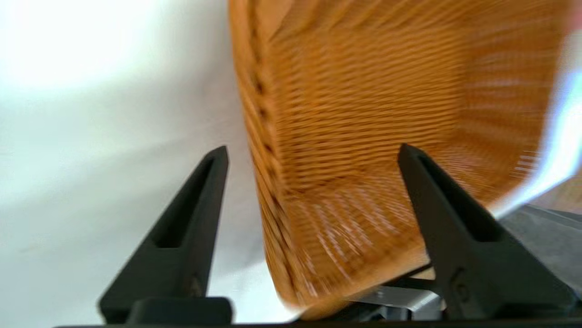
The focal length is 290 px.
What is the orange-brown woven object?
A basket.
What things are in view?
A woven basket, a pale surface and the black fingers of a gripper are in view.
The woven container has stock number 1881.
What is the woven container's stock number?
1881
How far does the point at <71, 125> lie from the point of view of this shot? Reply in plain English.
16.7 cm from the camera.
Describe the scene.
An orange-brown woven basket with a braided rim sits on a pale, shiny surface. Two black gripper fingers reach in from the bottom of the view, one on each side of the basket's near edge. The basket looks empty in the part that can be seen.
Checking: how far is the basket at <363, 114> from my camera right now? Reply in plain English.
27.0 cm, roughly.
